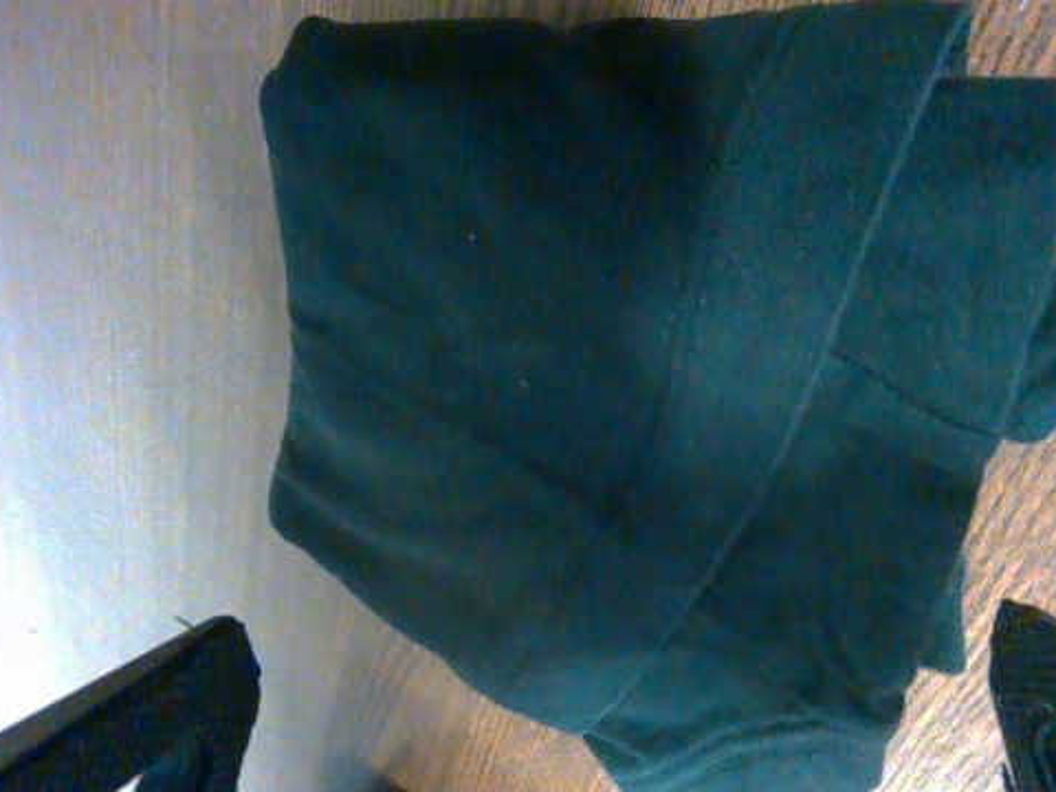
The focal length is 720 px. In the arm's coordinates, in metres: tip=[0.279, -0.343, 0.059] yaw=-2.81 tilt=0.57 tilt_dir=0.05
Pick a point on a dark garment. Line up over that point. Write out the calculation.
Dark garment: pixel (601, 331)
Where the gripper would land: (742, 506)
Error right in the image ≈ -0.029 m
Error up in the image ≈ 0.033 m
Image right, in the arm's axes = (cos(yaw), sin(yaw)) = (cos(-2.81), sin(-2.81)) = (-0.946, -0.326)
Image up, in the arm's axes = (-sin(yaw), cos(yaw)) = (0.326, -0.946)
Move = error right × image right + error up × image up = -0.029 × (-0.946, -0.326) + 0.033 × (0.326, -0.946) = (0.038, -0.022) m
New position = tip + move = (0.279, -0.343) + (0.038, -0.022) = (0.317, -0.365) m
Distance to move = √(0.038² + (-0.022)²) = 0.044 m
Lined up to begin with (within 0.02 m)? 0.044 ≥ 0.02, so no
